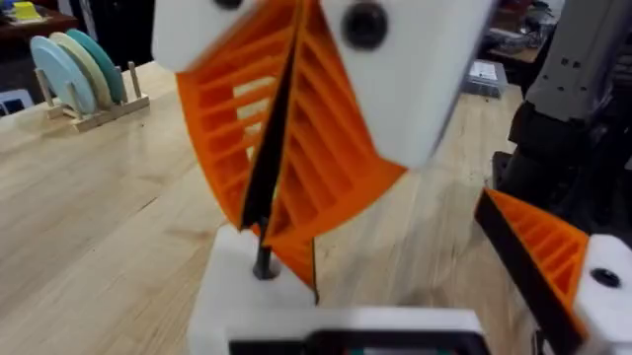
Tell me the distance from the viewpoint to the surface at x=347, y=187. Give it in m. Maybe 0.112 m.
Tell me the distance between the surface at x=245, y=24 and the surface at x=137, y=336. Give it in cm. Roughly 27.4 cm in a straight line.
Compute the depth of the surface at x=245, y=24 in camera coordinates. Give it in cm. Around 10.9 cm.
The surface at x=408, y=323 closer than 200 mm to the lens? Yes
